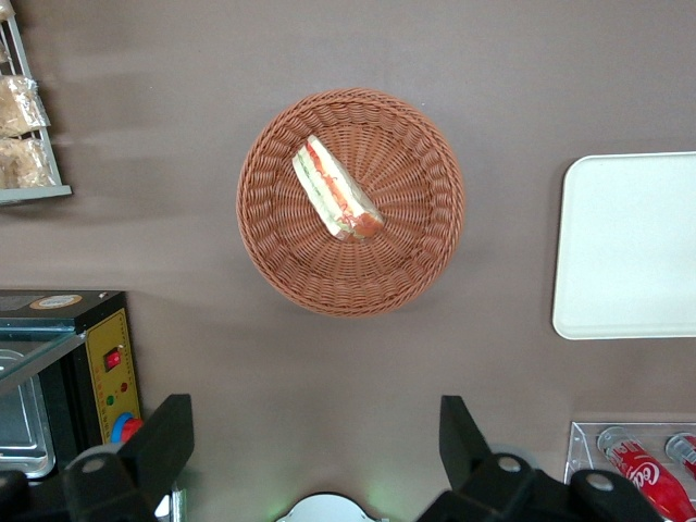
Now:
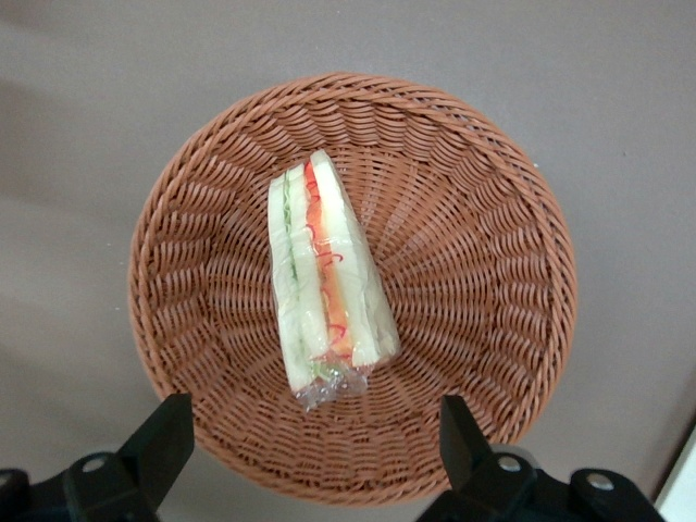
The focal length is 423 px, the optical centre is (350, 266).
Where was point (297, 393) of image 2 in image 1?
[337, 239]
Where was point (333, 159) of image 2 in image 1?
[318, 137]
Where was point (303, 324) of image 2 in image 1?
[329, 209]
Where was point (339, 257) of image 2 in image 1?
[335, 178]
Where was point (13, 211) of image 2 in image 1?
[164, 223]
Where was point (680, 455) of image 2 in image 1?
[560, 234]
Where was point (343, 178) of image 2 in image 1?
[327, 145]
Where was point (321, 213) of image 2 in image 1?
[321, 163]
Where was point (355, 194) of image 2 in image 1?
[335, 151]
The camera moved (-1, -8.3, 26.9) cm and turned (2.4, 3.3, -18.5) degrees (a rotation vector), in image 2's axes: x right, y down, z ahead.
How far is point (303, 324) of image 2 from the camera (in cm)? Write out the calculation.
In image 1: (329, 209)
Lens distortion: small
With the camera's turn undone = (329, 209) rotated by (-2.4, -3.3, 18.5) degrees = (321, 219)
Parallax in y = 219 − 324 = -105 px
Pixels from centre = 219 − 266 = -47 px
Depth = (focal length × move down − pixels from centre × move ahead) ÷ parallax = (423 × (-8.3) − (-47) × 26.9) ÷ (-105) = (-3510.9 − (-1264.3)) ÷ (-105) = -2246.6 ÷ (-105) = 21.4 cm
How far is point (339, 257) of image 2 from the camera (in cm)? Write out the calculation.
In image 1: (335, 178)
Lens distortion: small
With the camera's turn undone = (335, 178) rotated by (-2.4, -3.3, 18.5) degrees = (337, 192)
Parallax in y = 192 − 257 = -65 px
Pixels from centre = 192 − 266 = -74 px
Depth = (focal length × move down − pixels from centre × move ahead) ÷ parallax = (423 × (-8.3) − (-74) × 26.9) ÷ (-65) = (-3510.9 − (-1990.6)) ÷ (-65) = -1520.3 ÷ (-65) = 23.4 cm
